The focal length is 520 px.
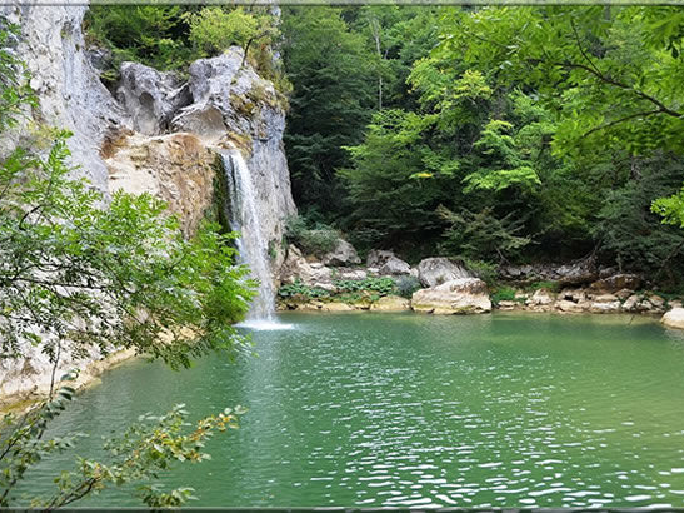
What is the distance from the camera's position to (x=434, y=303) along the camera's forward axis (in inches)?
745

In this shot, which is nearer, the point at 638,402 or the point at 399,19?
the point at 638,402

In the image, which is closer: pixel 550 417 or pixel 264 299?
pixel 550 417

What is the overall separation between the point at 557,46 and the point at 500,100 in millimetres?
22344

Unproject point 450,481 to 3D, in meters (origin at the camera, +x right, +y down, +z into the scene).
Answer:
(1.02, 2.11, 4.87)

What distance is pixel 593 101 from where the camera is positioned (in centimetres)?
278

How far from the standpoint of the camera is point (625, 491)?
4.60m

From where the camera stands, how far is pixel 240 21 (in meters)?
19.7

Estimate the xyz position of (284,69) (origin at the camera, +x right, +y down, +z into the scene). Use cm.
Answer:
(-286, -928, 2563)

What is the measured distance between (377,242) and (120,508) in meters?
21.3

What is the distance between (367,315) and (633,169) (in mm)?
11250

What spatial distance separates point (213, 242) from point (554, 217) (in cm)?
2079

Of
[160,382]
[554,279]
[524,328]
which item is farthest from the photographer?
[554,279]

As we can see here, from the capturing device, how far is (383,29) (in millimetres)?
32061

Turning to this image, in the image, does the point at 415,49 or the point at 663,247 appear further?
the point at 415,49

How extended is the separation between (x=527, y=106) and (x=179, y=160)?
51.1 feet

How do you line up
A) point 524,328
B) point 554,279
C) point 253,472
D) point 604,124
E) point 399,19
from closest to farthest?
1. point 604,124
2. point 253,472
3. point 524,328
4. point 554,279
5. point 399,19

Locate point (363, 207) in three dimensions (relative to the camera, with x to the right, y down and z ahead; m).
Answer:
(1.00, -2.32, 24.32)

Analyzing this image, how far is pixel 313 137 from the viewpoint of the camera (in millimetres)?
25782

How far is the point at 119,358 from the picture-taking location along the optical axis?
1027 cm

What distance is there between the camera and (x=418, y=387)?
8.42 m

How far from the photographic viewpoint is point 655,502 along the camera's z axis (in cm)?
438

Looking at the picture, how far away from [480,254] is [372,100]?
11381 millimetres
